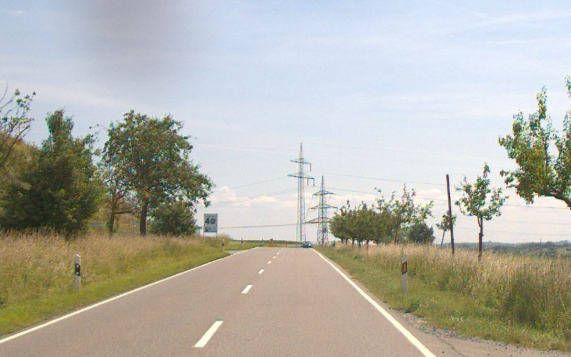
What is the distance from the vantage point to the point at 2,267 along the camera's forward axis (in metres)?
24.8

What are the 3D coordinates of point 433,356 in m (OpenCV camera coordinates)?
(1.85, 2.12, 13.19)

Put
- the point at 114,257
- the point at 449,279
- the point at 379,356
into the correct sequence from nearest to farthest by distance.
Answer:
1. the point at 379,356
2. the point at 449,279
3. the point at 114,257

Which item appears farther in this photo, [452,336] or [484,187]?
[484,187]

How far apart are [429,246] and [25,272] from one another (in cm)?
1418

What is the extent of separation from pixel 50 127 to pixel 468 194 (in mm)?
16549

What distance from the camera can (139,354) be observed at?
13514 mm

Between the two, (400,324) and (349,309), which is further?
(349,309)

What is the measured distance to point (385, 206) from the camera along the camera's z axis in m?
61.7

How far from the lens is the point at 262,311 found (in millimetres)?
20359

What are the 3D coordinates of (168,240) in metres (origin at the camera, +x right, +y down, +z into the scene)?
(-6.44, 3.30, 58.52)

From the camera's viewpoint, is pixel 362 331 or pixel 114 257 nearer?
pixel 362 331

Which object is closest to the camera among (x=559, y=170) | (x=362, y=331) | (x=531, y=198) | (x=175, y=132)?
(x=362, y=331)

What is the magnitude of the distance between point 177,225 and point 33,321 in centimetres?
5340

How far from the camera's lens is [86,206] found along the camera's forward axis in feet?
129

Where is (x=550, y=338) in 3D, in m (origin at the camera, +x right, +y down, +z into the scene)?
(4.04, 2.33, 15.96)

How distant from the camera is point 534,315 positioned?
1859cm

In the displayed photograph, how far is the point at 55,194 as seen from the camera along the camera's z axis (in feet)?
126

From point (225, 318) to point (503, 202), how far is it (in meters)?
15.1

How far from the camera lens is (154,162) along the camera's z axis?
196 feet

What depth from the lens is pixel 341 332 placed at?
1616 cm

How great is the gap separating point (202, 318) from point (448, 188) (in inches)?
755

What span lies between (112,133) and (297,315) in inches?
1675
